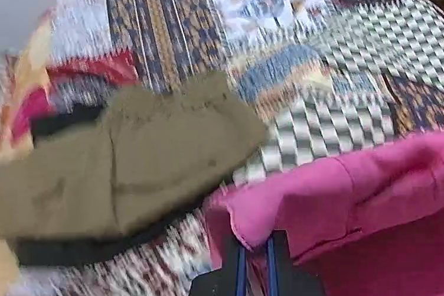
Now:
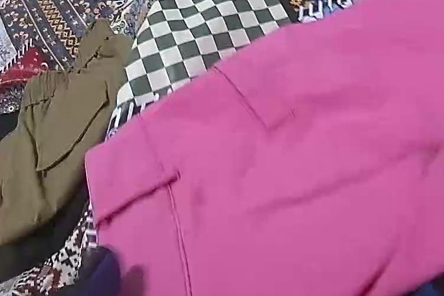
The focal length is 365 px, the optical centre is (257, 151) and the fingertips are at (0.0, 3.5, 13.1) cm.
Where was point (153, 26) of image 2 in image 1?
[295, 124]
